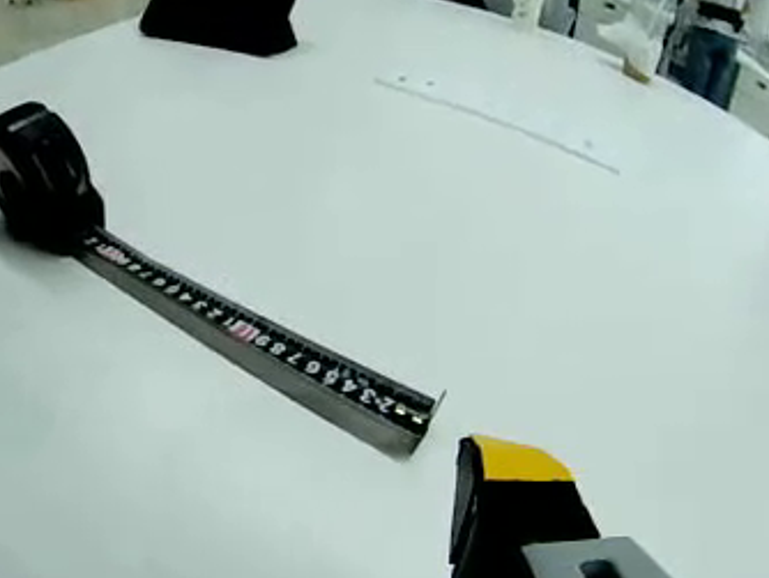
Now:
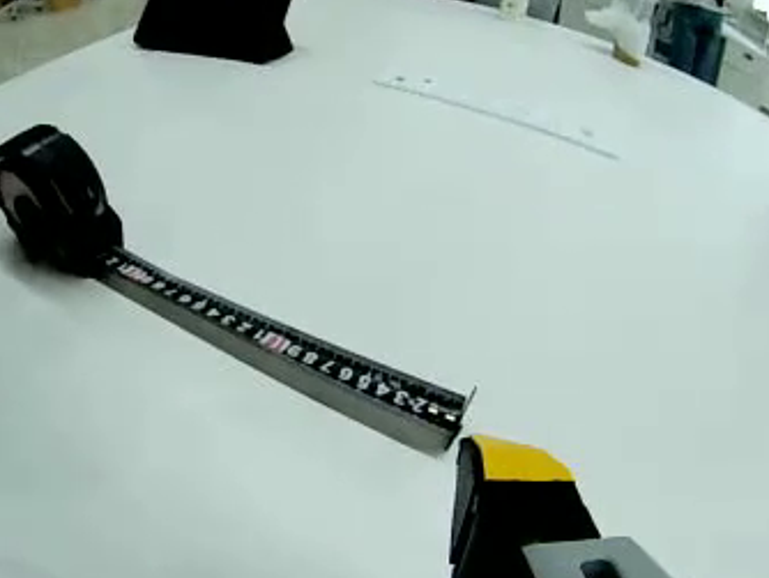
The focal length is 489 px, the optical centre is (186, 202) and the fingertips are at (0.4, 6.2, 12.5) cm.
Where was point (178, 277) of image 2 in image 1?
[154, 260]
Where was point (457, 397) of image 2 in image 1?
[426, 400]
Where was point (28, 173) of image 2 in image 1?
[13, 149]
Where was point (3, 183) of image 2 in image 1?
out of view
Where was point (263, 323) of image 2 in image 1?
[234, 311]
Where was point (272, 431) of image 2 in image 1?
[235, 421]
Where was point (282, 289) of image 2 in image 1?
[264, 280]
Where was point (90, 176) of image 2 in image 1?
[74, 154]
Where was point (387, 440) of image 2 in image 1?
[353, 440]
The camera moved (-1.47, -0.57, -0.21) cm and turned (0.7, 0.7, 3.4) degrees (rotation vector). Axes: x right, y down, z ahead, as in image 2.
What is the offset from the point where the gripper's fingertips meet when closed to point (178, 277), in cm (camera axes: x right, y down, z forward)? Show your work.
Match in image 1: (154, 260)
Lens distortion: small
Without the rotation = (154, 260) rotated by (-0.7, -0.7, -3.4) degrees = (152, 268)
Parallax in x = 152 - 178 = -26 px
Pixels from centre = 152 - 186 = -34 px
Depth = (focal length * move right - pixels from centre * move ahead) / parallax = (489 * (-1.47) - (-34) * (-0.21)) / (-26) = (-718.83 - 7.14) / (-26) = -725.97 / (-26) = 27.9 cm
Right of the camera = (x - centre x) * depth / focal length = (178 - 186) * 27.9 / 489 = -0.5 cm
Down from the camera = (y - centre y) * depth / focal length = (277 - 202) * 27.9 / 489 = 4.3 cm
From the fingertips = (right, down, depth) - fingertips = (-0.5, 4.3, 27.9) - (0.4, 6.2, 12.5) = (-0.9, -1.9, 15.4) cm
Between the fingers? no
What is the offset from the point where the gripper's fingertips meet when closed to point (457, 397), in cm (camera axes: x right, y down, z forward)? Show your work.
Match in image 1: (426, 400)
Lens distortion: too large to triangulate
Depth ≈ 19.1 cm
Right of the camera ≈ 12.7 cm
Down from the camera ≈ 9.2 cm
From the fingertips = (right, down, depth) - fingertips = (12.7, 9.2, 19.1) - (0.4, 6.2, 12.5) = (12.3, 3.0, 6.6) cm
Between the fingers? no
